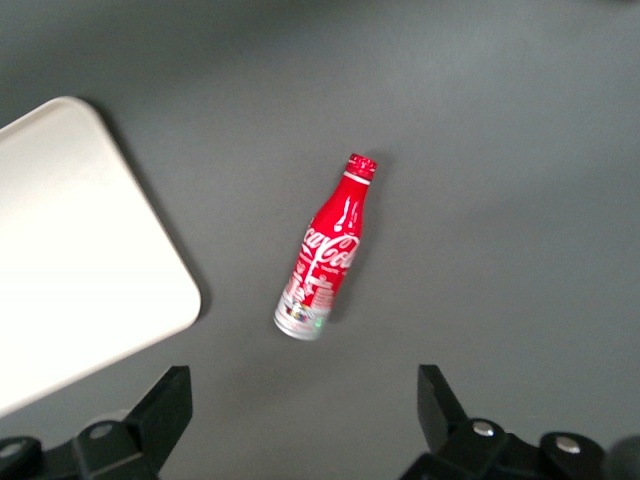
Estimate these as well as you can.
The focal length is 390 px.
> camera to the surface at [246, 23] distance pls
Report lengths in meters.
Looks like 0.365m.
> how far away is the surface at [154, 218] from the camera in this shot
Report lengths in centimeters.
About 40.3cm.
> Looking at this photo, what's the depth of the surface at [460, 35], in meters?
About 0.361m from the camera.
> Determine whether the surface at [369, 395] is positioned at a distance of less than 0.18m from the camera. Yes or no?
no
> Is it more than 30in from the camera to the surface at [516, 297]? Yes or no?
no
